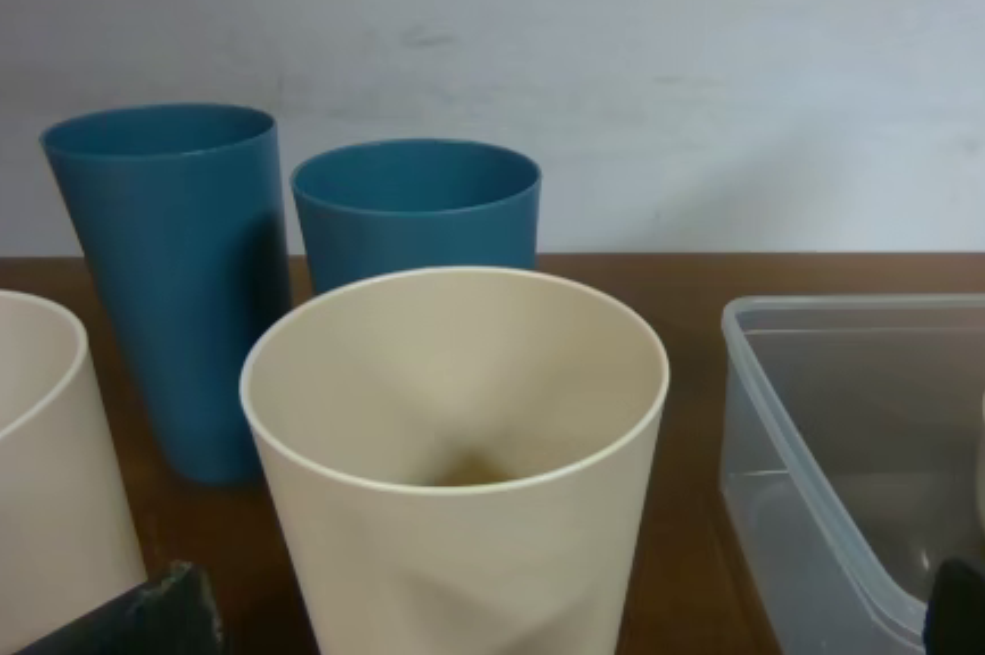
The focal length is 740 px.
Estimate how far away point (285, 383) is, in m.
0.169
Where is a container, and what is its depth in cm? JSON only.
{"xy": [861, 369], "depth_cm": 35.8}
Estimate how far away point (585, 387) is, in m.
0.197
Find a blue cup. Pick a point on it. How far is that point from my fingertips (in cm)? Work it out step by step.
Where the fingertips would meet: at (576, 600), depth ~ 9.5 cm
Blue cup: at (167, 176), depth ~ 28.0 cm
Ahead = object depth - fingertip depth = 28.0 - 9.5 = 18.5 cm
Right of the fingertips ~ -15.8 cm
Down from the fingertips ~ -9.6 cm
Total distance = sqrt(ahead**2 + right**2 + down**2) = sqrt(18.5**2 + (-15.8)**2 + (-9.6)**2) = 26.2 cm
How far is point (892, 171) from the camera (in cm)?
65.1
